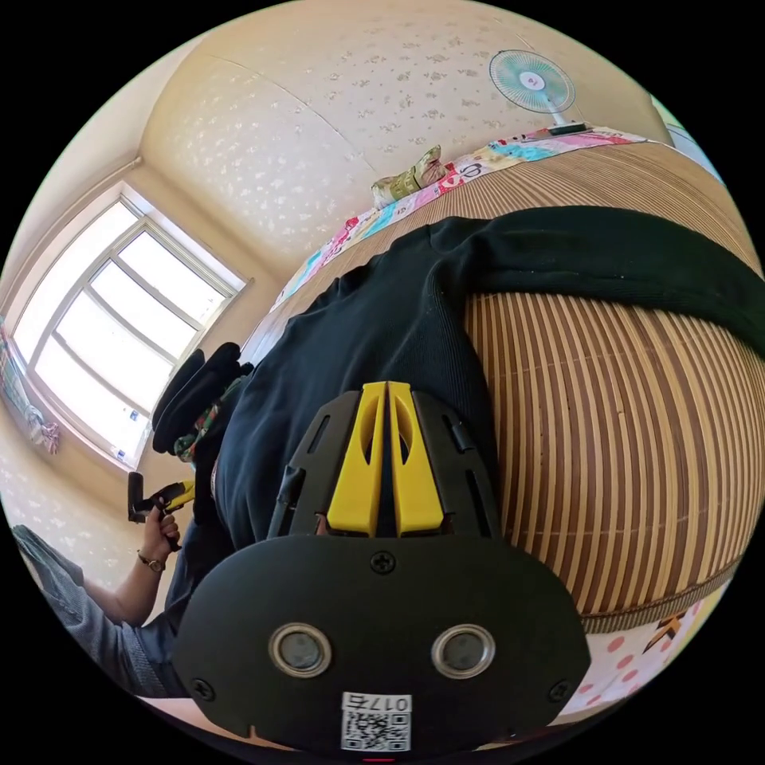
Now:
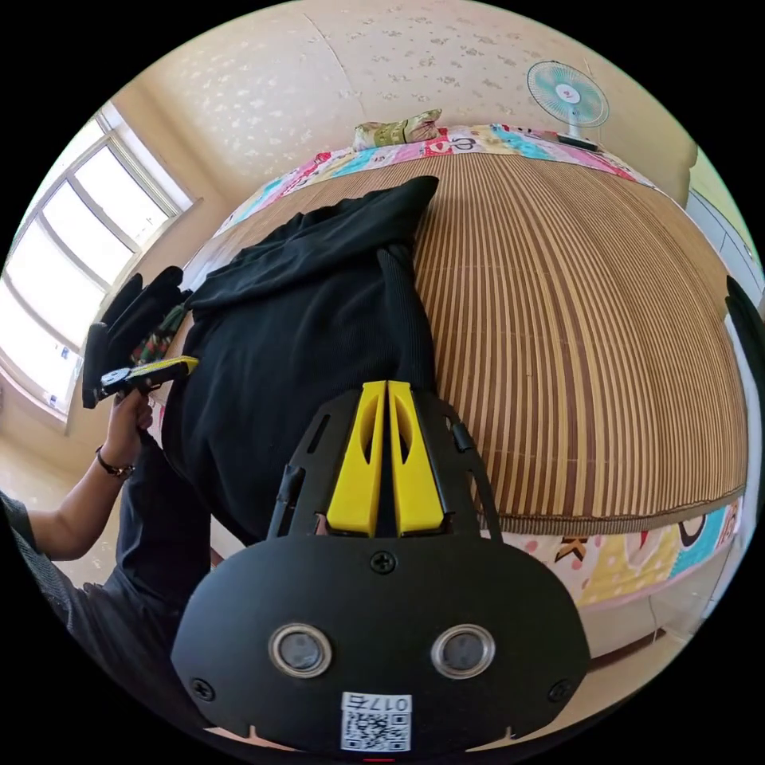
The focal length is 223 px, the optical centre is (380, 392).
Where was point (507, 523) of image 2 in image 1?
[590, 625]
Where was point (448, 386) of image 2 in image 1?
[516, 450]
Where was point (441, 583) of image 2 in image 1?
on the gripper
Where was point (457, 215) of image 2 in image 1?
hidden
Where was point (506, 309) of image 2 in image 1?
[571, 327]
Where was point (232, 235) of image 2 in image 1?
[284, 309]
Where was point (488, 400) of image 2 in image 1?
[571, 460]
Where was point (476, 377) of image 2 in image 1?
[551, 430]
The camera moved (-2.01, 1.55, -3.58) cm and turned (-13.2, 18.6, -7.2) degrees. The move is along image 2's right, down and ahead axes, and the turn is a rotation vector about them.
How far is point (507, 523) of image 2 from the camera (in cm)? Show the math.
In image 1: (590, 625)
Lens distortion: too large to triangulate
Depth by eye ≈ 12.1 cm
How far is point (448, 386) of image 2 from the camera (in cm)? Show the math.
In image 1: (516, 450)
Lens distortion: too large to triangulate
Depth by eye ≈ 17.4 cm
